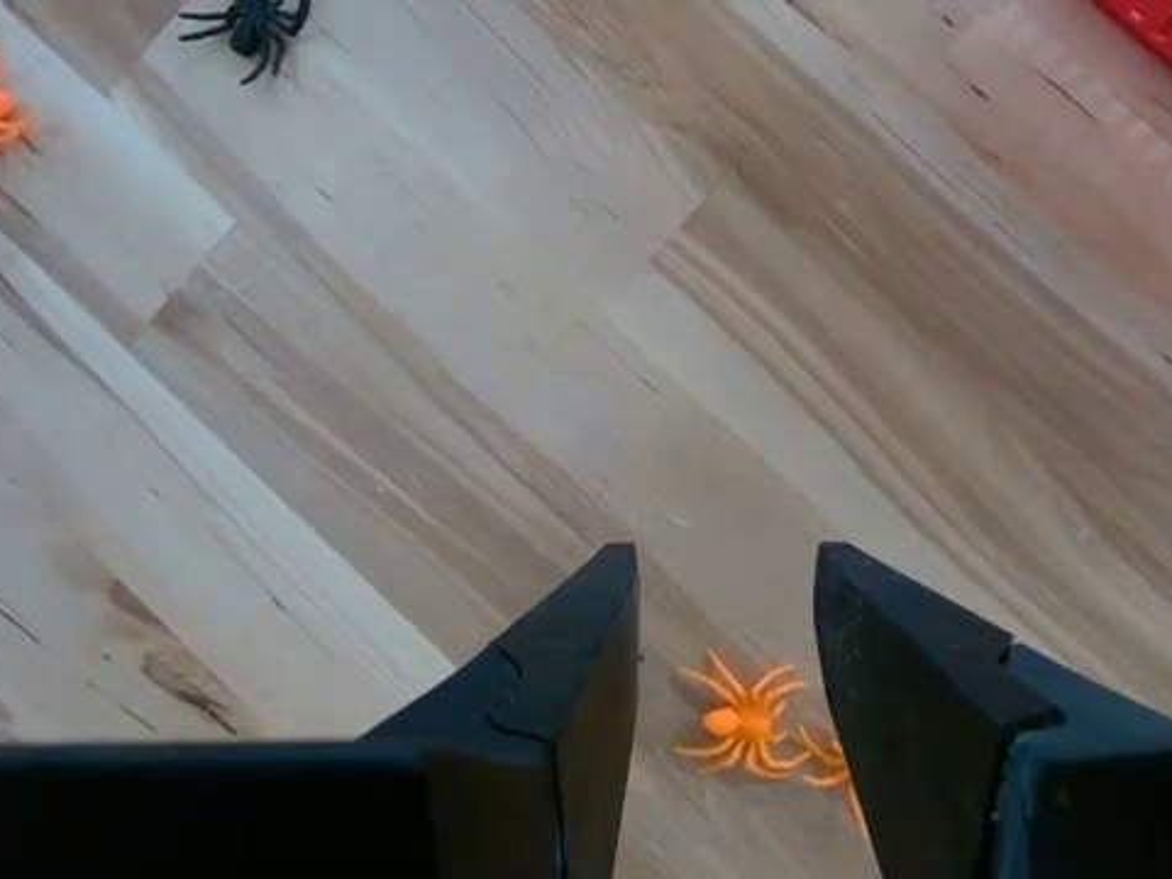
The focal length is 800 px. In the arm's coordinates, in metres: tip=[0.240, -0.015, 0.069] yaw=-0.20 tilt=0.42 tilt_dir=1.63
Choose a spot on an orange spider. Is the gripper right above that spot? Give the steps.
Orange spider: pixel (741, 721)
Spot straight below the gripper: (747, 537)
Gap right in the image ≈ -0.001 m
Gap up in the image ≈ -0.044 m
Image right, in the arm's axes = (cos(yaw), sin(yaw)) = (cos(-0.20), sin(-0.20)) = (0.980, -0.199)
Image up, in the arm's axes = (-sin(yaw), cos(yaw)) = (0.199, 0.980)
Move = gap right × image right + gap up × image up = -0.001 × (0.980, -0.199) + (-0.044) × (0.199, 0.980) = (-0.010, -0.043) m
Goal = tip + move = (0.240, -0.015) + (-0.010, -0.043) = (0.230, -0.058) m
Length of the move = √((-0.010)² + (-0.043)²) = 0.044 m
Lined up (within 0.02 m)? 0.044 ≥ 0.02, so no
